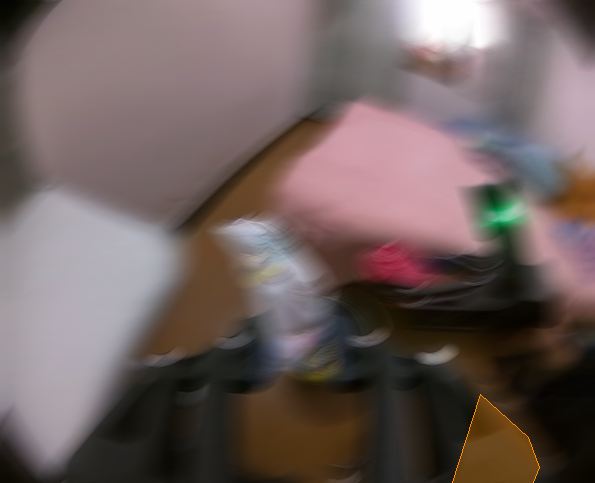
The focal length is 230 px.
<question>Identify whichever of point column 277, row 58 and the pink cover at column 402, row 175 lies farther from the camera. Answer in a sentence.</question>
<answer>Comparing how far point column 277, row 58 and the pink cover at column 402, row 175 are from the camera, the farther is point column 277, row 58.</answer>
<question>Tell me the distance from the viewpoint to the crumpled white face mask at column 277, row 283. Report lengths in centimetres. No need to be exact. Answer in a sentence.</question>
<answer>The crumpled white face mask at column 277, row 283 lies at roughly 10 centimeters from the camera.</answer>
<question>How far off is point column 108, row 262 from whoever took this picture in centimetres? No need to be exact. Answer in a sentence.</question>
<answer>The range from the camera to point column 108, row 262 is 14 centimeters.</answer>
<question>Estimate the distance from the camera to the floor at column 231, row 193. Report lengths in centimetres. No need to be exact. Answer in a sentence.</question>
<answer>Measured from the camera, the floor at column 231, row 193 is 130 centimeters away.</answer>
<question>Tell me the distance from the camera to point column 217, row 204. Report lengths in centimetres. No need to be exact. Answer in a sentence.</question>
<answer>The distance between the lens and point column 217, row 204 is 122 centimeters.</answer>
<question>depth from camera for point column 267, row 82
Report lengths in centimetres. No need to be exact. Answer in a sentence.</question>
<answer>Looking through the camera, point column 267, row 82 is about 132 centimeters away.</answer>
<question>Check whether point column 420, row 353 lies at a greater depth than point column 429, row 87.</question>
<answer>no</answer>
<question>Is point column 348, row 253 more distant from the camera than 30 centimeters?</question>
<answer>yes</answer>
